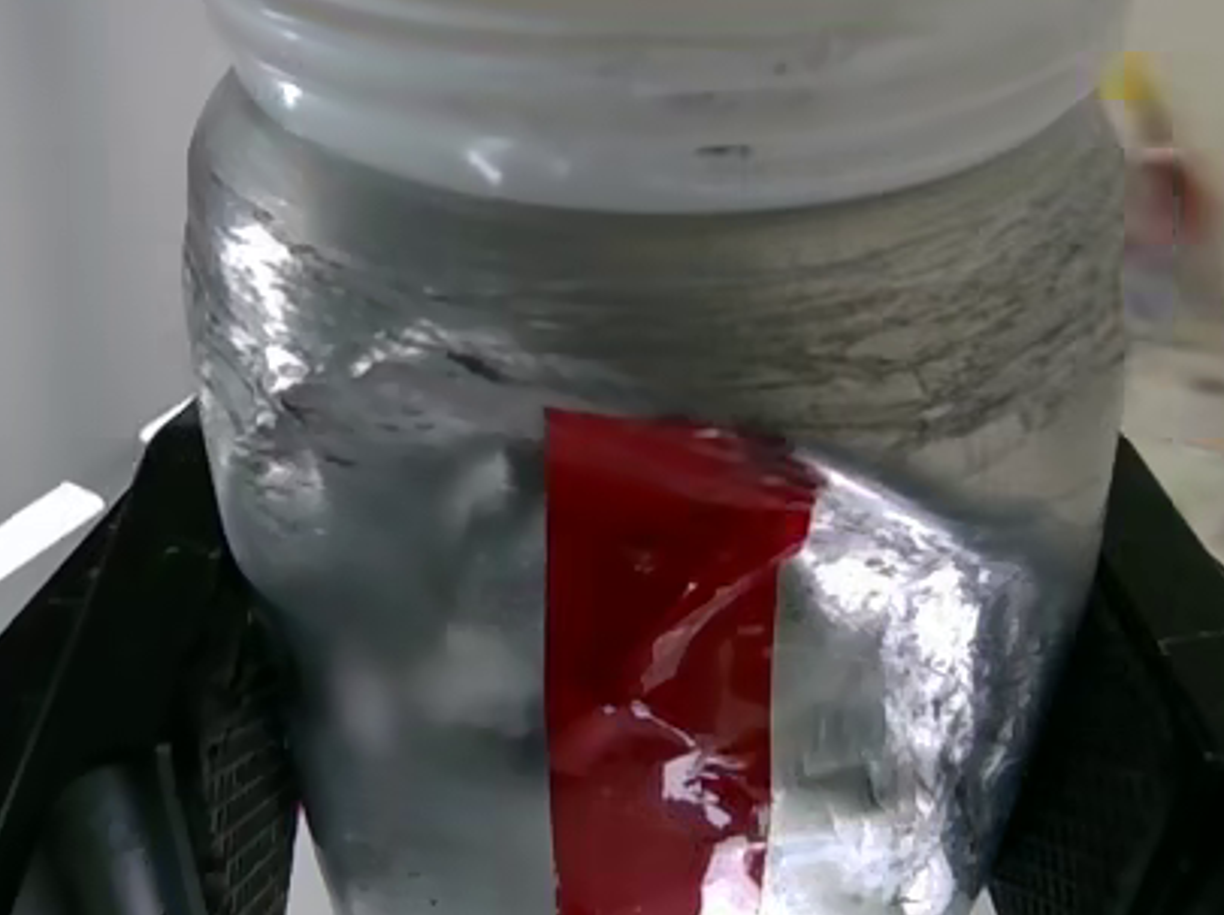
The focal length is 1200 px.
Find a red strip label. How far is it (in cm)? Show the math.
Location: (672, 517)
Opposite edges: (548, 714), (769, 714)
Size in pixels = 769 − 548 = 221 px
Physical size ≈ 1.1 cm
Depth = focal length × physical size ÷ size in pixels = 1200 × 1.1 ÷ 221 = 6.0 cm
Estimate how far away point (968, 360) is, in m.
0.055
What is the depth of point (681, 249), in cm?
5.2
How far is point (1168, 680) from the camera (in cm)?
5.9
